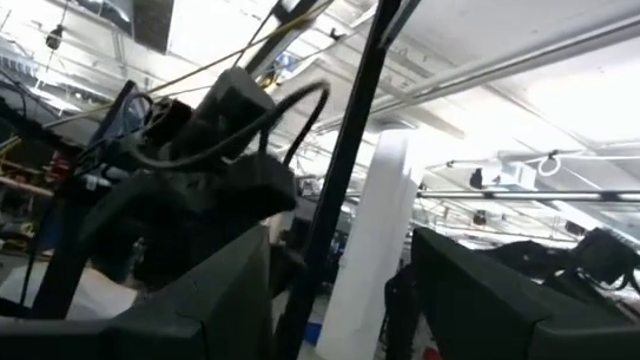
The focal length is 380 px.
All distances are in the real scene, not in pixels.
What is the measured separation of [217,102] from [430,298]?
0.274 meters

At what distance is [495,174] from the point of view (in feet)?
14.746

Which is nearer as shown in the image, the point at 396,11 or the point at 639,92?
the point at 396,11

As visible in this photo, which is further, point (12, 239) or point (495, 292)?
point (12, 239)

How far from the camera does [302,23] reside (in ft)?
6.327

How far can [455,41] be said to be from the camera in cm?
272.2

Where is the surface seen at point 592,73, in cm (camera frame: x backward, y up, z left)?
(-261.0, 71.9, -184.3)

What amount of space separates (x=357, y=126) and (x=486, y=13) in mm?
2150

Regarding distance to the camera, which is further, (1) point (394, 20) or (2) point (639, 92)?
(2) point (639, 92)

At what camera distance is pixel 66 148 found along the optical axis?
99.5 centimetres

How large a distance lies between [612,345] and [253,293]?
0.196ft

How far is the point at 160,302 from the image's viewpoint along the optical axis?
0.063m

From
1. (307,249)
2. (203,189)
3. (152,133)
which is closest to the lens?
(203,189)

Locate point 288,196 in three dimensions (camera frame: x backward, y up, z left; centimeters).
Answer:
(-30.7, -1.3, 2.6)

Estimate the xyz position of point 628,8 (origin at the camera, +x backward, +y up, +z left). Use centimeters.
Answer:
(-193.6, 85.7, -154.7)

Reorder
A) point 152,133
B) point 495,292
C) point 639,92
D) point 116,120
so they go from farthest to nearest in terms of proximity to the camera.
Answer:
point 639,92
point 116,120
point 152,133
point 495,292

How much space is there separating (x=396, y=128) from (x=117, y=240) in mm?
4330

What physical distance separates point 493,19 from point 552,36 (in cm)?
35.1

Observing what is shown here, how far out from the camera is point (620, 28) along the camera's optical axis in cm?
197.0

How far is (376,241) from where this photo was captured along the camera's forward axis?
4227mm

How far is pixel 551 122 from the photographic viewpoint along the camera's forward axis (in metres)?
3.400

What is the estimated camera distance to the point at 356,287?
4196 mm

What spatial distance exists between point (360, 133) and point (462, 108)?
3317 mm
